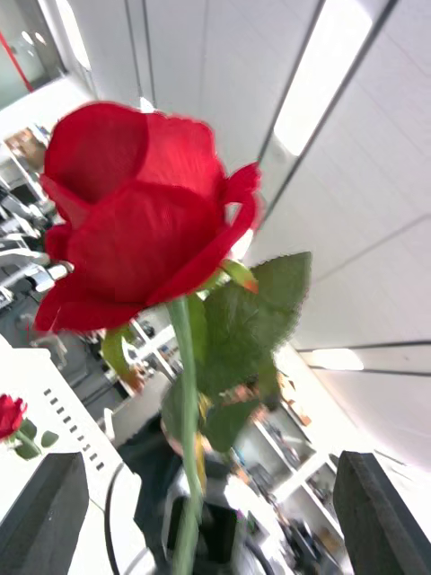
Of the surface at (64, 351) and the surface at (414, 217), the more distant from the viewpoint is the surface at (64, 351).
The surface at (64, 351) and the surface at (414, 217) are 3.44 metres apart.
The distance from the camera to the surface at (382, 375) is 3.95 metres.
In camera coordinates, the surface at (136, 30) has a depth of 3.67 metres.
From the look of it, the surface at (287, 93) is 2.56 metres from the camera.
